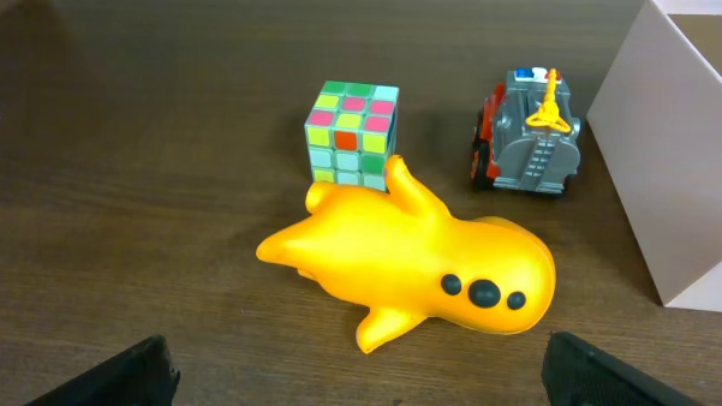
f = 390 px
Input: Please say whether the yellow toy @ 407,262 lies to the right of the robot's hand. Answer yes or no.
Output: yes
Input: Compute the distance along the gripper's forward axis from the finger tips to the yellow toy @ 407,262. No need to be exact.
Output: 9 centimetres
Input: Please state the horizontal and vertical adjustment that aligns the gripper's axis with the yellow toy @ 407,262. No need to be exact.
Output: 2 centimetres right; 3 centimetres down
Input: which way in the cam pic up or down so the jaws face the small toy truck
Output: up
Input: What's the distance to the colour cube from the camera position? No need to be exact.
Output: 26 centimetres
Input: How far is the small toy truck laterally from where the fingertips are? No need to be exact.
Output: 10 centimetres right
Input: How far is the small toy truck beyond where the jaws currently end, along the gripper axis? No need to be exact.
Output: 16 centimetres
